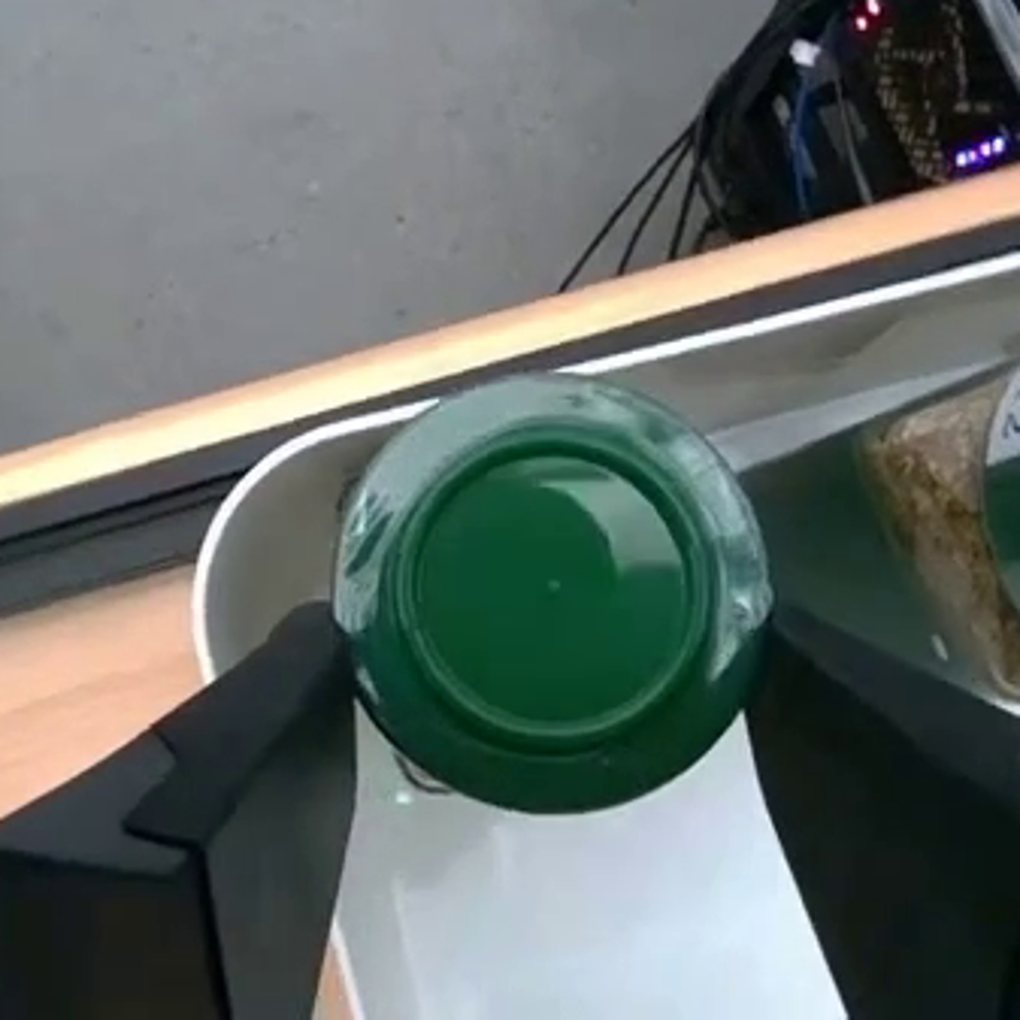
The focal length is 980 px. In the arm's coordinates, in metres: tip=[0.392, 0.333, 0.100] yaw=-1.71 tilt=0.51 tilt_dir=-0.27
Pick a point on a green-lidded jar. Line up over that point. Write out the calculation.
Green-lidded jar: at (549, 597)
Where the gripper would land: (537, 655)
Error right in the picture ~ -0.001 m
Error up in the picture ~ 0.006 m
Picture right, in the arm's axes = (cos(yaw), sin(yaw)) = (cos(-1.71), sin(-1.71)) = (-0.139, -0.990)
Picture up, in the arm's axes = (-sin(yaw), cos(yaw)) = (0.990, -0.139)
Move = error right * picture right + error up * picture up = -0.001 * (-0.139, -0.990) + 0.006 * (0.990, -0.139) = (0.006, 0.000) m
Target = tip + move = (0.392, 0.333) + (0.006, 0.000) = (0.398, 0.333) m
Distance to move = sqrt(0.006**2 + 0.000**2) = 0.006 m
Lined up to begin with (within 0.02 m)? 0.006 < 0.02, so yes
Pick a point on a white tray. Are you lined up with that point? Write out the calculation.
White tray: at (615, 912)
Where the gripper would land: (537, 655)
Error right in the picture ~ 0.031 m
Error up in the picture ~ -0.052 m
Picture right, in the arm's axes = (cos(yaw), sin(yaw)) = (cos(-1.71), sin(-1.71)) = (-0.139, -0.990)
Picture up, in the arm's axes = (-sin(yaw), cos(yaw)) = (0.990, -0.139)
Move = error right * picture right + error up * picture up = 0.031 * (-0.139, -0.990) + (-0.052) * (0.990, -0.139) = (-0.056, -0.023) m
Target = tip + move = (0.392, 0.333) + (-0.056, -0.023) = (0.336, 0.310) m
Distance to move = sqrt((-0.056)**2 + (-0.023)**2) = 0.061 m
Lined up (within 0.02 m)? 0.061 >= 0.02, so no
